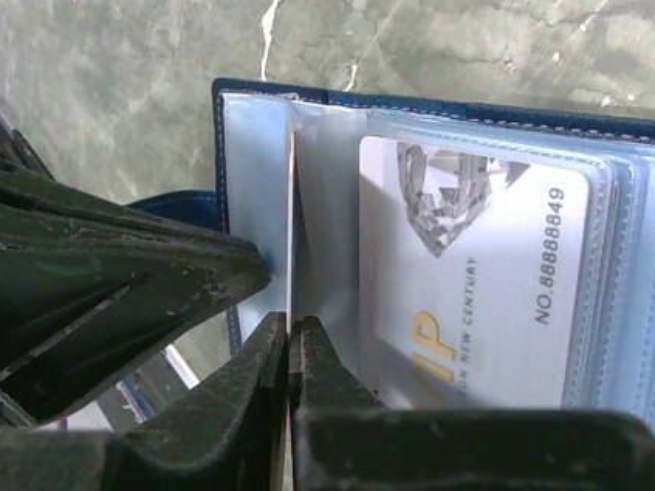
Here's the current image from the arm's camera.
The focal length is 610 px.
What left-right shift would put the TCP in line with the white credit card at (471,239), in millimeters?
Seen from the wrist camera, the white credit card at (471,239) is offset from the fingertips by 33 mm right.
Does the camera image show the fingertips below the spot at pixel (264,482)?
No.
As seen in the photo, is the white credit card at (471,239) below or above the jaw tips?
In the photo, the white credit card at (471,239) is above the jaw tips.
